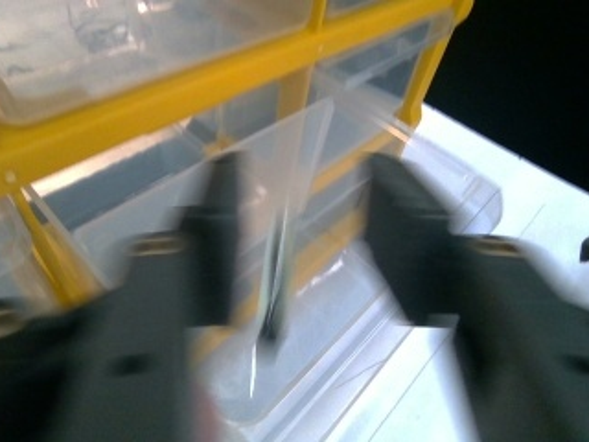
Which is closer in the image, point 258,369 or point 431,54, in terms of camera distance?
point 431,54

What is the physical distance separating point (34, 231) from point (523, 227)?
17.67 inches

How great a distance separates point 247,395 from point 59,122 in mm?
222

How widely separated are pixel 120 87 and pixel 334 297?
0.26 metres

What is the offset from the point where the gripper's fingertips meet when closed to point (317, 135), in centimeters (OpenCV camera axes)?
(1.0, -3.4, 7.4)

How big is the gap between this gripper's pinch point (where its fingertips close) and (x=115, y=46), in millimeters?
67

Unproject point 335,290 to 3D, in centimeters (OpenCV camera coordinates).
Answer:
(3.4, 5.8, 33.8)

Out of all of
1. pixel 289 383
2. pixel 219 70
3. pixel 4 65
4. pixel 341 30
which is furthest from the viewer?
pixel 289 383

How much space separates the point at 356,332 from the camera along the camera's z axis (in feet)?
1.03

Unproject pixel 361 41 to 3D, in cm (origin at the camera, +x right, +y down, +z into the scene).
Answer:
(3.0, -8.2, 18.3)

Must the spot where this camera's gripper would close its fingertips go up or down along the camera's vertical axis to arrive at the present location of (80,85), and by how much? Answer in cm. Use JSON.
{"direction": "up", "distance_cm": 3.2}

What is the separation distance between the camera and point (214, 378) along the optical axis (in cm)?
27.3

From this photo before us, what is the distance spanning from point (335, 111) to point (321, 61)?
0.02m

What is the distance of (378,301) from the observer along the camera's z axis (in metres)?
0.34

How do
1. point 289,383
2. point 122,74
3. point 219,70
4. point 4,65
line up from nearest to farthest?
point 4,65, point 122,74, point 219,70, point 289,383

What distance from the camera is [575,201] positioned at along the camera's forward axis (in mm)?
475

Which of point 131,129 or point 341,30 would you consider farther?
point 341,30

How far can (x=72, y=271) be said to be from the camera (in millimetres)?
133

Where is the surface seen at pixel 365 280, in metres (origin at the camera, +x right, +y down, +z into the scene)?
(0.061, 0.052, 0.349)

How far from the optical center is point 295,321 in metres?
0.31

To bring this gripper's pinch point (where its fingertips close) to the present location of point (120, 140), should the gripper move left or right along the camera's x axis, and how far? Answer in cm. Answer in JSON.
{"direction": "left", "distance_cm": 5.2}

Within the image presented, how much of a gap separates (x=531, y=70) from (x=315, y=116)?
2.443 feet

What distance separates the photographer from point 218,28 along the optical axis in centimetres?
13.1

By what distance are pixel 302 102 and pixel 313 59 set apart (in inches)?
0.94

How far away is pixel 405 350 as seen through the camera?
1.025 ft

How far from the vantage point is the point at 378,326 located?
1.056ft
